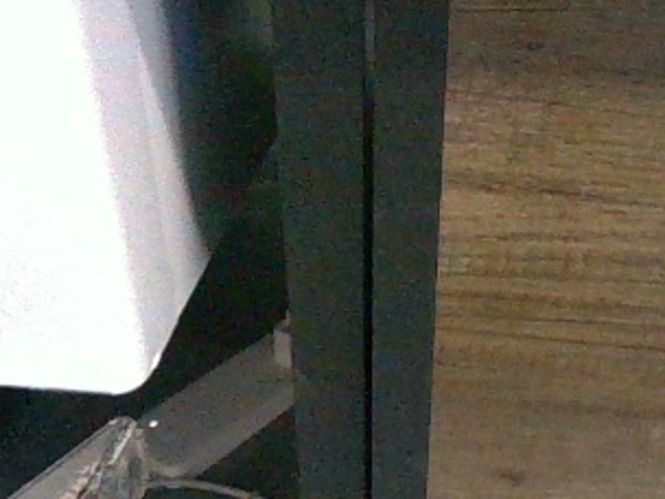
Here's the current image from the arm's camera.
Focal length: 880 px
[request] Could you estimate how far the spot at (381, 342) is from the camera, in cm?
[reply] 41.3cm
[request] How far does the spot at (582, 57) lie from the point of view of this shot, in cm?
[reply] 32.5cm
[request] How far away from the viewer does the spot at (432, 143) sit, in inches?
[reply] 13.9in
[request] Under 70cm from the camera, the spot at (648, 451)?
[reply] yes
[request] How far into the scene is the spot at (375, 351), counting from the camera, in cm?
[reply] 41.7cm
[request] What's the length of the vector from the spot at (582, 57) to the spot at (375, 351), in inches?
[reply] 6.7in
